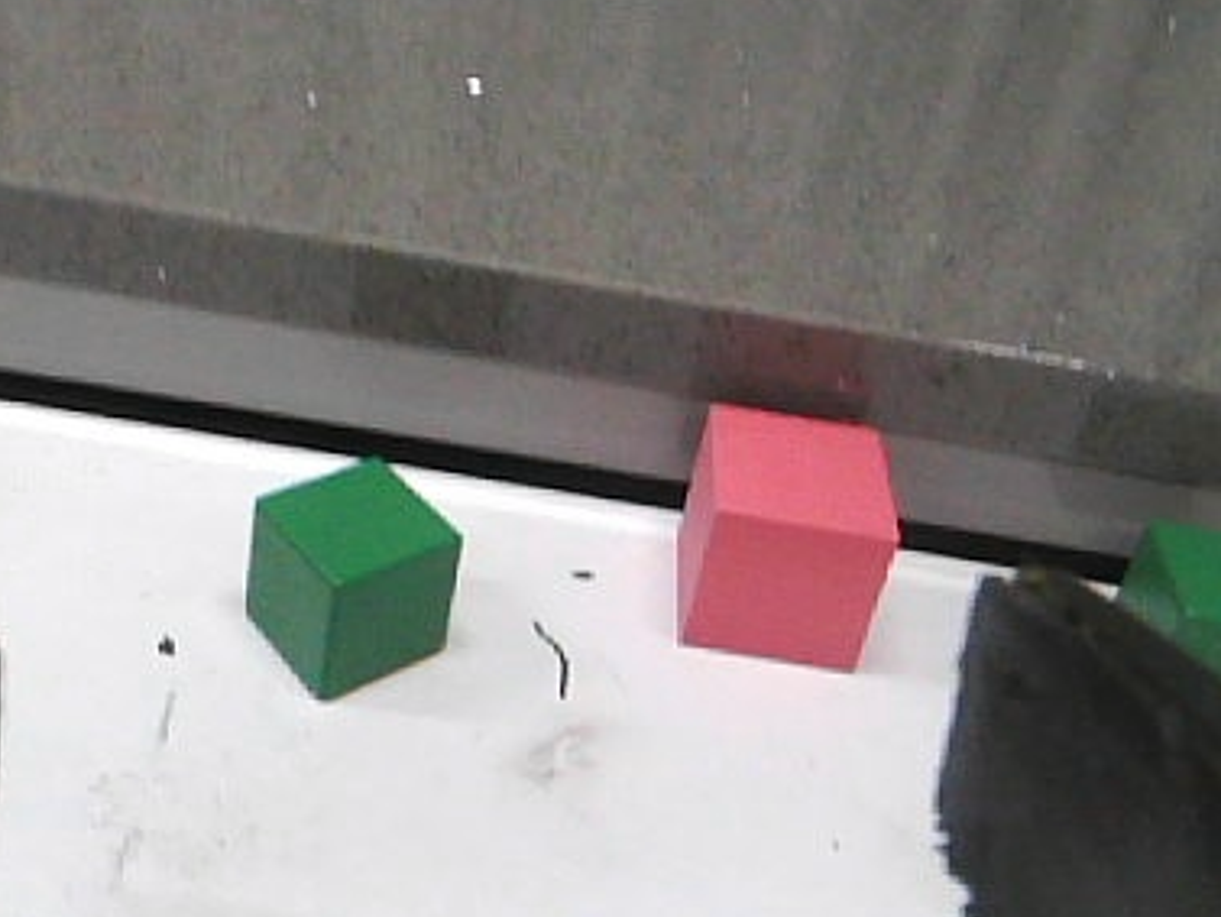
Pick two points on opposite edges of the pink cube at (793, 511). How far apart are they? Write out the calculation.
Physical size ≈ 8.1 cm
Edge pixels: (768, 657), (809, 421)
Size in the image = √((809 - 768)² + (657 - 421)²) = 240 px
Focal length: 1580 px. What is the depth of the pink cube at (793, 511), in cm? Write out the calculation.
Depth = focal length · physical size / size in the image = 1580 · 8.1 / 240 = 53.3 cm
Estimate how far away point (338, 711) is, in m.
0.492
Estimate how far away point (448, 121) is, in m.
0.649
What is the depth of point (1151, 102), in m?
0.782
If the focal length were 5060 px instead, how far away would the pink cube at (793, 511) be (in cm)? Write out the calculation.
Depth = focal length · physical size / size in the image = 5060 · 8.1 / 240 = 170.8 cm
